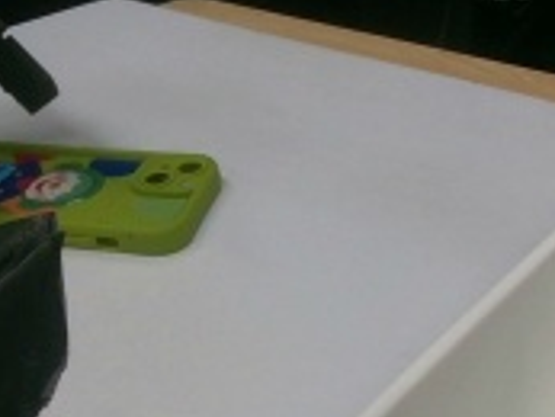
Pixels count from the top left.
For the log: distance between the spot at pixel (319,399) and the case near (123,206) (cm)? The distance is about 14.4 cm.
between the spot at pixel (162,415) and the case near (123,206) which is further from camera Looks like the case near (123,206).
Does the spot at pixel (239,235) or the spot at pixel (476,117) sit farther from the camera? The spot at pixel (476,117), it's more distant.
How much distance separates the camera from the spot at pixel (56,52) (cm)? Its depth is about 55.9 cm.
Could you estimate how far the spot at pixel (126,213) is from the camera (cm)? The camera is 32.5 cm from the spot at pixel (126,213).
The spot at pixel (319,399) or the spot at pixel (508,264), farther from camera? The spot at pixel (508,264) is deeper.
